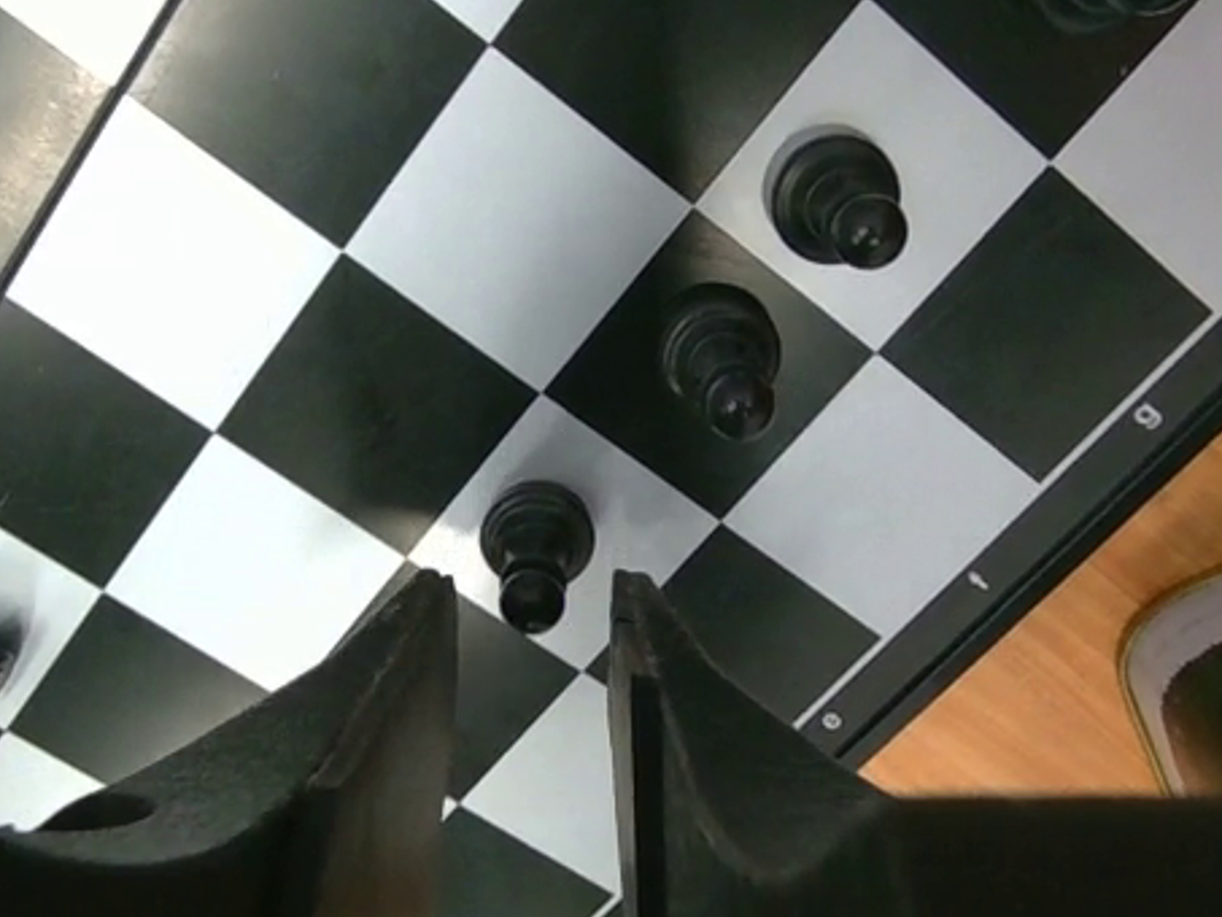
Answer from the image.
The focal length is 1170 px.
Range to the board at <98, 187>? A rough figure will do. 0.14 metres
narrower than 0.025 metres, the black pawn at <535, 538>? Yes
